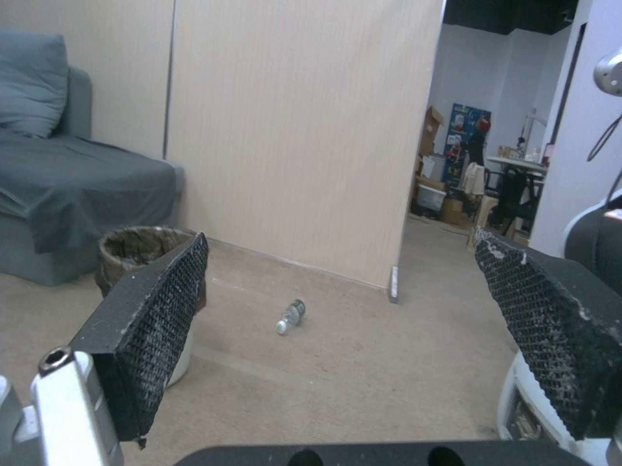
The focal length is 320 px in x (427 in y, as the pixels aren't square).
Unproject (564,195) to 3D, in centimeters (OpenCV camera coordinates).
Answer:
(121.3, -13.4, 149.9)

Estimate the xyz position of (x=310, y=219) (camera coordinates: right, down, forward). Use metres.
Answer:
(-0.008, -0.051, 1.632)

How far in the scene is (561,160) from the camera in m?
1.530

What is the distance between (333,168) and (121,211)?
92.8 centimetres

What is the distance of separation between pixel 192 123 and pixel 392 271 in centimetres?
118.1

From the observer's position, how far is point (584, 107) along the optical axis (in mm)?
1450

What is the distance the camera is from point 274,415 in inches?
29.84

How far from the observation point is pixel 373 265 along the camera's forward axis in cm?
163.7

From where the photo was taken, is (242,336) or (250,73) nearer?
(242,336)

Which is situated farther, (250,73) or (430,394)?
(250,73)

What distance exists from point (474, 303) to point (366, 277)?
0.621 metres

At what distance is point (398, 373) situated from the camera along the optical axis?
100.4cm

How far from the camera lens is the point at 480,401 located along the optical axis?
38.23 inches

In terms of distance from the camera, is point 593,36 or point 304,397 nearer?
point 304,397

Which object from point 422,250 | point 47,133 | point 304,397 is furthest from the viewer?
point 422,250

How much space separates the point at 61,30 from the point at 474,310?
2392 millimetres

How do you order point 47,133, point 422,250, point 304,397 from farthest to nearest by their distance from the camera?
point 422,250 → point 47,133 → point 304,397

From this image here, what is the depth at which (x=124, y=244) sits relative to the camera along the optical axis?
0.811 m

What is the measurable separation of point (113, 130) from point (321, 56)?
1.150 metres

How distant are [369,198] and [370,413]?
897 millimetres

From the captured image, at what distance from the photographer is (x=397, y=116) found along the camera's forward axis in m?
1.466

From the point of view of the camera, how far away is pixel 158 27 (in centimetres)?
153.4

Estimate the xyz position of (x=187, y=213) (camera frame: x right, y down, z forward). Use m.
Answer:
(-0.685, -0.078, 1.724)
